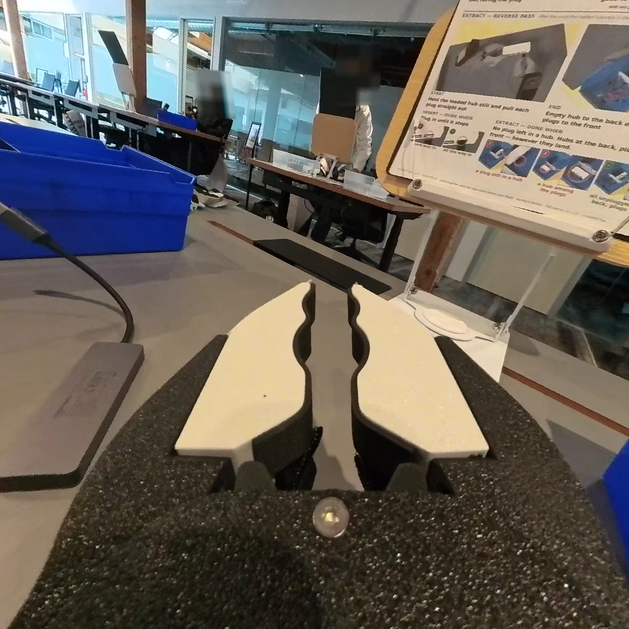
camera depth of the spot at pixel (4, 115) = 50 inches
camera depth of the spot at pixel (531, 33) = 12 inches
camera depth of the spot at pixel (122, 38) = 197 inches
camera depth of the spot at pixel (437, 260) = 93 inches
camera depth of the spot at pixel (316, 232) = 99 inches
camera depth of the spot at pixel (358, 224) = 98 inches
